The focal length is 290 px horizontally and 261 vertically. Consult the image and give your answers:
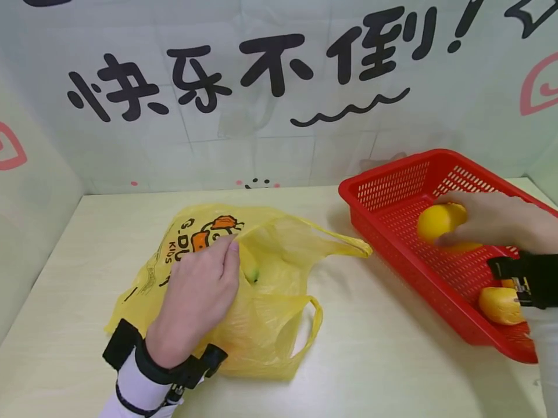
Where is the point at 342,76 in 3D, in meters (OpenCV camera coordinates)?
(0.099, -0.231, 0.460)

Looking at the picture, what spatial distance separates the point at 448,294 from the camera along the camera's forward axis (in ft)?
1.23

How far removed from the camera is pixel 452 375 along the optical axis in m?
0.41

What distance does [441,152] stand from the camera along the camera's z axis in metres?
0.57

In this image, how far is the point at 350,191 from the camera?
50.8 centimetres

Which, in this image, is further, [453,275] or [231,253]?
[453,275]

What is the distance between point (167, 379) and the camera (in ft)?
0.80

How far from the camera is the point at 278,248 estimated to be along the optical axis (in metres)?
0.52

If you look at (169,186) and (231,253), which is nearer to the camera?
(231,253)

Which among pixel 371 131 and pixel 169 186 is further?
pixel 169 186

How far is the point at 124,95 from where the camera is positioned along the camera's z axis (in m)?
0.45

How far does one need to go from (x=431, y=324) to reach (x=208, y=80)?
0.54m

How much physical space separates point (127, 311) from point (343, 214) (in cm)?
42.7

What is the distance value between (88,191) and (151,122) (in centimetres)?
27.4

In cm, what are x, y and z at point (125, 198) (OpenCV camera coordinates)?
(-35.4, -2.7, 63.6)

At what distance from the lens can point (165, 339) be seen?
25.3 centimetres

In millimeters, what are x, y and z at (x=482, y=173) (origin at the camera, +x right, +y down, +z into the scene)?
(366, -71, 552)

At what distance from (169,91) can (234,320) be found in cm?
40.1

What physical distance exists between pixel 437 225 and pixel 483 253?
209 mm

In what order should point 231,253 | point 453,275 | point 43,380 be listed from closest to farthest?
point 231,253, point 43,380, point 453,275

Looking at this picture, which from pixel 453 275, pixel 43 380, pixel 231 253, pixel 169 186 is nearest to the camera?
pixel 231 253

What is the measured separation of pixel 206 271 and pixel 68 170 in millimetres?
472

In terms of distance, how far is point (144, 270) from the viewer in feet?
1.46
